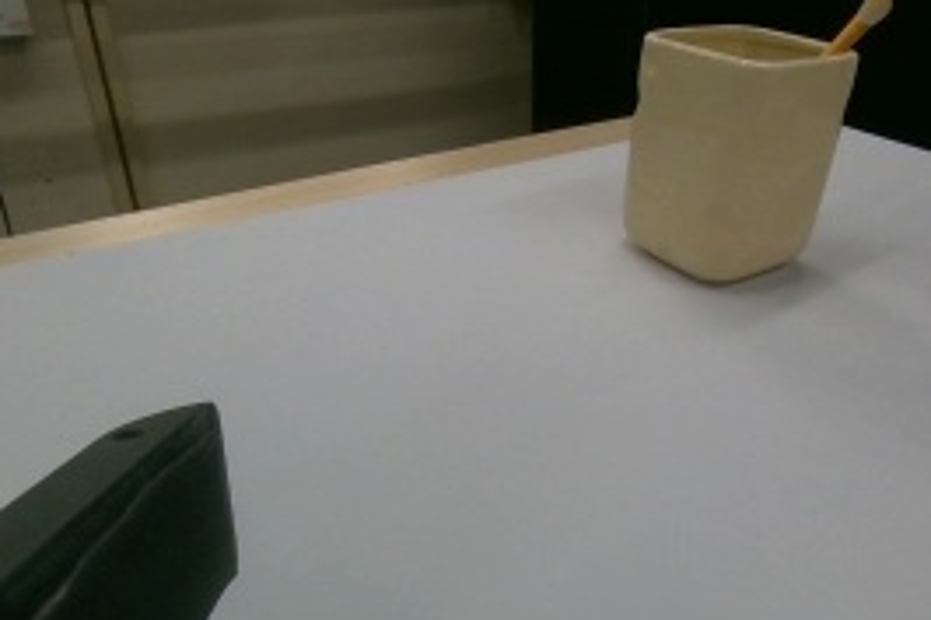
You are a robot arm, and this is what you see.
Input: narrower than 0.046 m, the cream square cup at pixel (736, 152)? (yes/no)
Output: no
Input: How far is the wooden stick at pixel (859, 19) from me, looking through this camera? Round it. Tell me briefly.
Output: Roughly 0.35 m from the viewpoint.
Input: What's the distance to the cream square cup at pixel (736, 152) from the camera position? Round it. Tell me briefly.
Output: I'd say 0.35 m.
